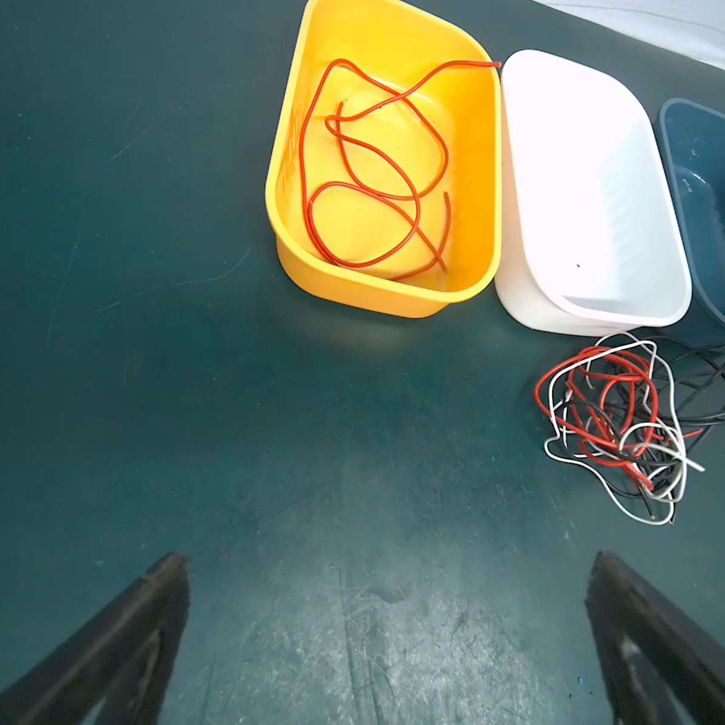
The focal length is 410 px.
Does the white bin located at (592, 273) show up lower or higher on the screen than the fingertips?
Higher.

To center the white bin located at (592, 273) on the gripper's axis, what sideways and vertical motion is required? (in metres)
right by 0.209, down by 0.029

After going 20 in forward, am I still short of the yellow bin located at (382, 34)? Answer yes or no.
No.

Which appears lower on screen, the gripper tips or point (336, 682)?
Point (336, 682).

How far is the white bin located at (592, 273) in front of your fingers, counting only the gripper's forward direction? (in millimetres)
325

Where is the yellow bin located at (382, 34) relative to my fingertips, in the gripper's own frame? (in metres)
right by 0.003, up by 0.158, forward by 0.364

